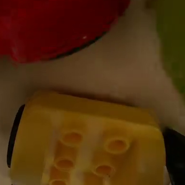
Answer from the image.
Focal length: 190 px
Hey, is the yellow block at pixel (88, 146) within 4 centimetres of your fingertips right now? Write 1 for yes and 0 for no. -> 1
